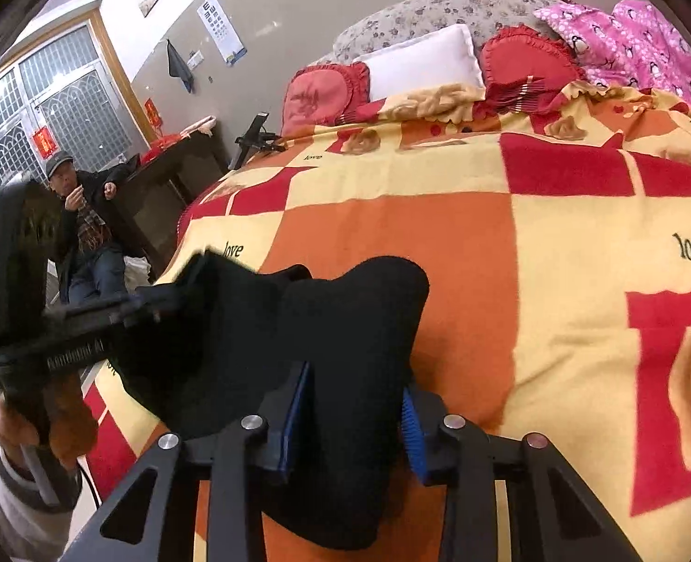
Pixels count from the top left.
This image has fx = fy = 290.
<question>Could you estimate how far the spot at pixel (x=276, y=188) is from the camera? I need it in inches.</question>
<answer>13.5 in.</answer>
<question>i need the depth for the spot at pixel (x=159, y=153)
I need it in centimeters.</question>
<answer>143.2 cm.</answer>
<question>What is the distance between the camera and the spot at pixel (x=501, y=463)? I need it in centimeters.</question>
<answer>6.1 cm.</answer>
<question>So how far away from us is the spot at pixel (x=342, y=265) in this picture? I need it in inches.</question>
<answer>9.4 in.</answer>
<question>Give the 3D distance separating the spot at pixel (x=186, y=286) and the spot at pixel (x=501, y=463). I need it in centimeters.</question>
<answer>18.5 cm.</answer>
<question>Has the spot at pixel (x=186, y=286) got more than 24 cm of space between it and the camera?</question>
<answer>No.</answer>
